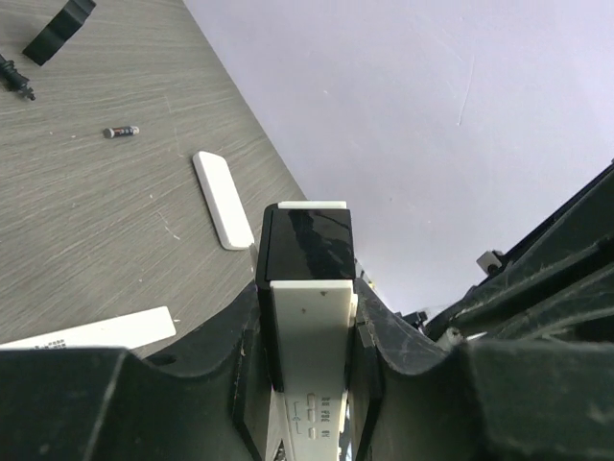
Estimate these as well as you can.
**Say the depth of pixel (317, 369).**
around 11.8 centimeters

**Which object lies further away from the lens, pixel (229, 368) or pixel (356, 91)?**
pixel (356, 91)

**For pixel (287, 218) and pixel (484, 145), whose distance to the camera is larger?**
pixel (484, 145)

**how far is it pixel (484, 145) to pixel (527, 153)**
around 7.5 centimeters

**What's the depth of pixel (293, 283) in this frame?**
around 9.5 centimeters

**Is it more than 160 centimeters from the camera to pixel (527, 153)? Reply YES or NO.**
NO

